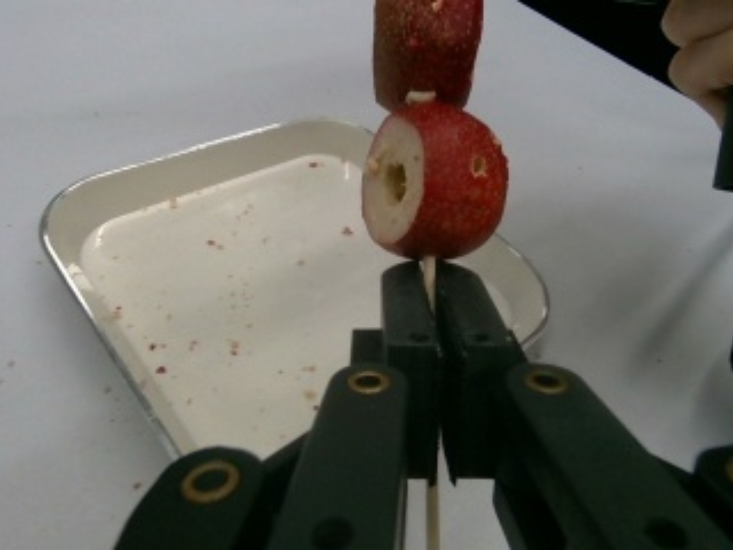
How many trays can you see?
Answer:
I can see one tray.
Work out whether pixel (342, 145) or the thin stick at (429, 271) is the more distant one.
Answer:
pixel (342, 145)
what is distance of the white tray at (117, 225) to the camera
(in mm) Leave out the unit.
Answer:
197
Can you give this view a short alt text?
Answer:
Robot gripper holding skewered red fruit near a tray
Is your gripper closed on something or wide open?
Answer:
My gripper is closed on a thin stick.
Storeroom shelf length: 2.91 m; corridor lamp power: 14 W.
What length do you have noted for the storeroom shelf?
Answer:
The storeroom shelf is noted as 2.91 m long.
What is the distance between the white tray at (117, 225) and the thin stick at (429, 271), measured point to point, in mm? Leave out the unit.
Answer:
156
